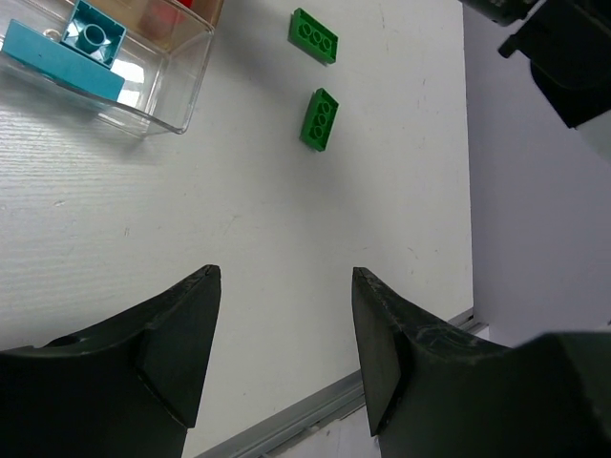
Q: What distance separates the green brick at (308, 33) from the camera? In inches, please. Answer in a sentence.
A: Looking through the camera, the green brick at (308, 33) is about 16.0 inches away.
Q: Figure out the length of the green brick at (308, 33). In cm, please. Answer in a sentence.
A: The estimate for the length of the green brick at (308, 33) is 6.6 centimetres.
